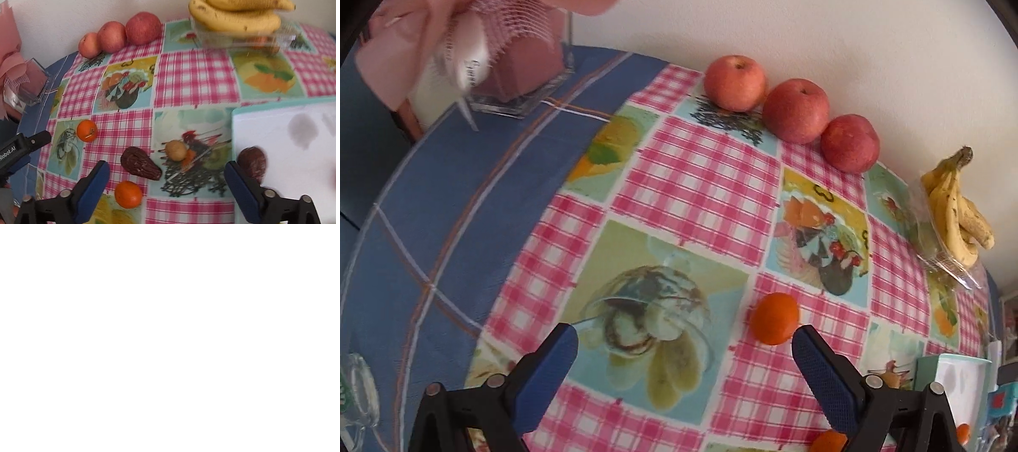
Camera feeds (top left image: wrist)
- length of the dark wrinkled fruit near [139, 162]: 4.9 centimeters
- the pink-checked cloth near [191, 80] z-depth: 21.7 centimeters
- depth reading for the dark wrinkled fruit near [139, 162]: 16.6 centimeters
- the walnut near [175, 150] camera distance: 16.5 centimeters
- the dark wrinkled fruit near [139, 162] width: 3.2 centimeters
